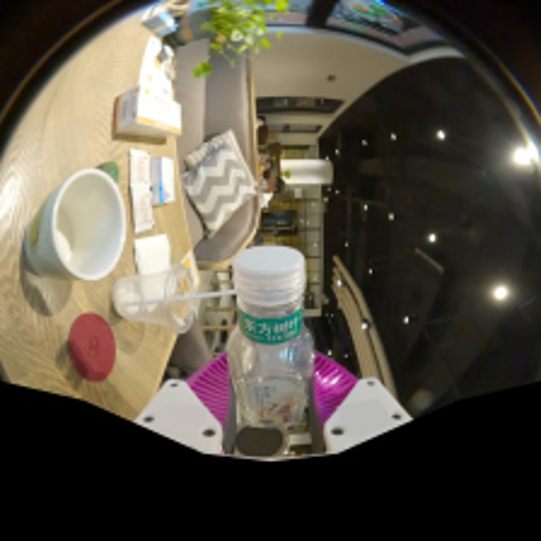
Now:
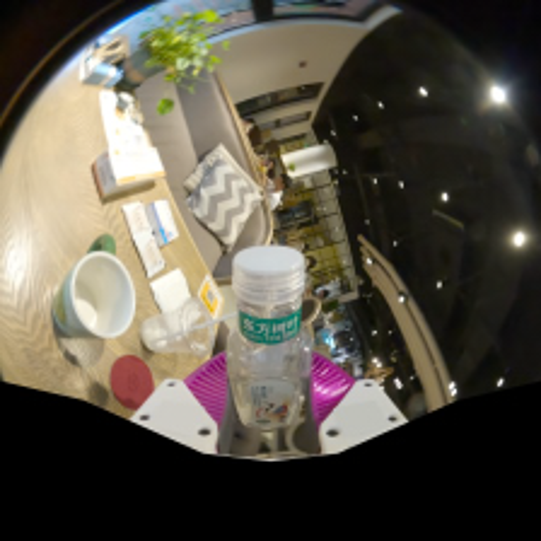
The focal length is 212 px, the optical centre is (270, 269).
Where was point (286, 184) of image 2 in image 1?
[278, 188]
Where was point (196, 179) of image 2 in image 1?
[198, 157]
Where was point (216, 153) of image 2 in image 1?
[223, 137]
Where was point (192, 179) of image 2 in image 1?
[193, 156]
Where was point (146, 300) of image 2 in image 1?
[125, 257]
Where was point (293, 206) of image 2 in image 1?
[278, 212]
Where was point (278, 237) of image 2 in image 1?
[256, 239]
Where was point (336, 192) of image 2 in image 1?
[324, 208]
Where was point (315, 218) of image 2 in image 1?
[295, 229]
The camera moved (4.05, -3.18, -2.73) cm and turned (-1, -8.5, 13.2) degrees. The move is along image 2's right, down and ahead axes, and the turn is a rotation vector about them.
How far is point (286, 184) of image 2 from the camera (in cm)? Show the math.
Same point in image 1: (278, 188)
Lens distortion: small
With the camera's turn undone = (278, 188) rotated by (1, 8.5, -13.2) degrees = (290, 180)
Shift in x = 290 − 286 = 4 px, too small to triangulate
Depth ≈ 263.8 cm
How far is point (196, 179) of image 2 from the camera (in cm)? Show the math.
Same point in image 1: (198, 157)
Lens distortion: too large to triangulate
Depth ≈ 104.2 cm
